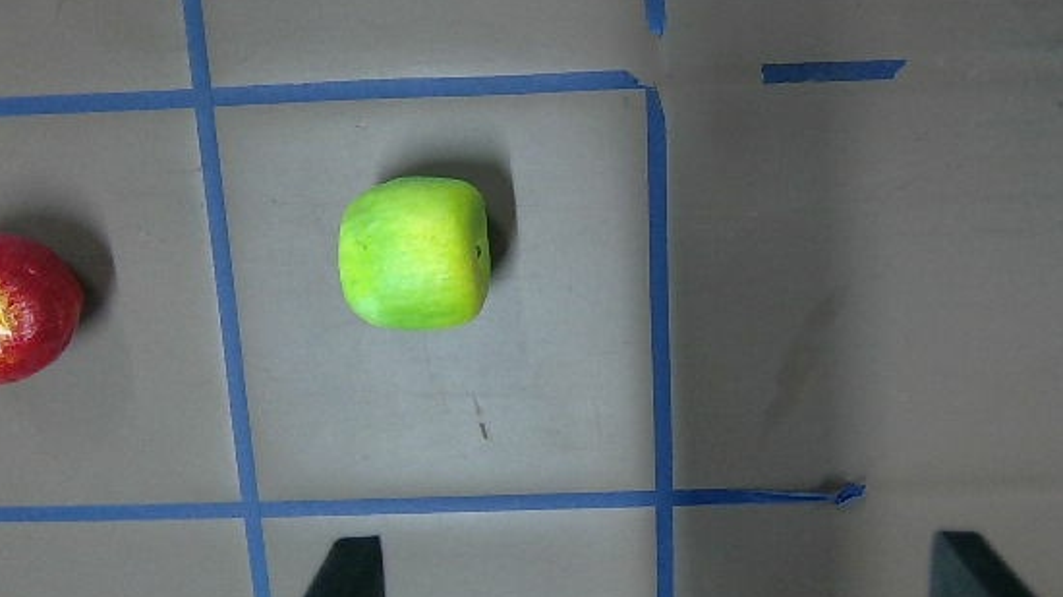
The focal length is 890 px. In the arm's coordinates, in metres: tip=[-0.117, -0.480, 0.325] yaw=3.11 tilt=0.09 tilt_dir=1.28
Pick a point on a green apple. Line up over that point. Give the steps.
Green apple: at (414, 234)
Spot straight below the gripper: (629, 214)
Error right in the picture ≈ -0.101 m
Error up in the picture ≈ 0.004 m
Picture right, in the arm's axes = (cos(yaw), sin(yaw)) = (cos(3.11), sin(3.11)) = (-1.000, 0.032)
Picture up, in the arm's axes = (-sin(yaw), cos(yaw)) = (-0.032, -1.000)
Move = error right × picture right + error up × picture up = -0.101 × (-1.000, 0.032) + 0.004 × (-0.032, -1.000) = (0.101, -0.007) m
New position = tip + move = (-0.117, -0.480) + (0.101, -0.007) = (-0.016, -0.487) m
Distance to move = √(0.101² + (-0.007)²) = 0.101 m
Already lined up (within 0.02 m)? 0.101 ≥ 0.02, so no
